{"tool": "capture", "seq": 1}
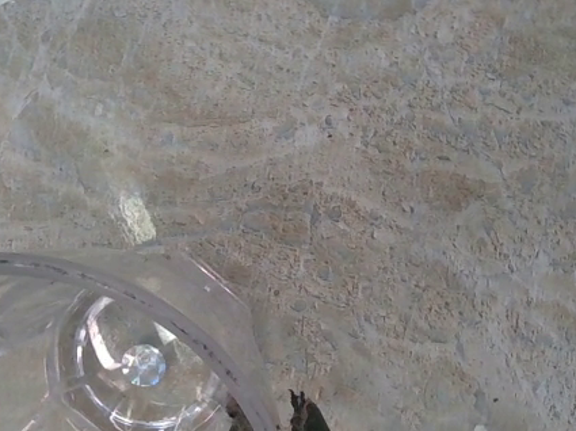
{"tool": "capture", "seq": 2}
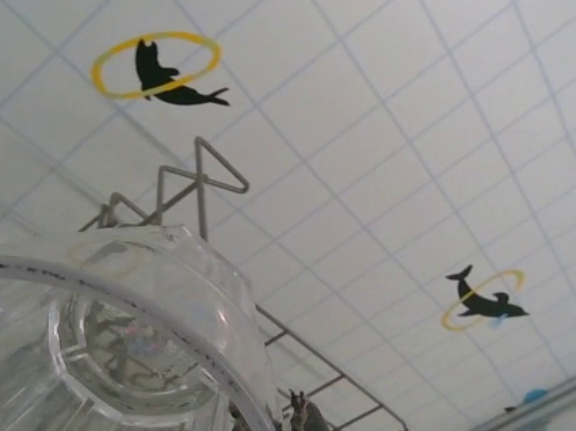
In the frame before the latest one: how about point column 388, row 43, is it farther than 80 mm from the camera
Yes
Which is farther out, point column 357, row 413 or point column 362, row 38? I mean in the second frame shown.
Point column 357, row 413
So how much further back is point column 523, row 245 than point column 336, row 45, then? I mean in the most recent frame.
Around 215 mm
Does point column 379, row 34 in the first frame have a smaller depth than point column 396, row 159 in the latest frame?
Yes
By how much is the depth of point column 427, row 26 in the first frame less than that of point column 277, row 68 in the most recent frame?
312 mm
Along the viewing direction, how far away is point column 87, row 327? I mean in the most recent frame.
Around 145 mm
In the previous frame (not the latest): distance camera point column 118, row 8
Around 164 mm
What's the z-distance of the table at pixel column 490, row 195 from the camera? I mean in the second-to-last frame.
Around 164 mm
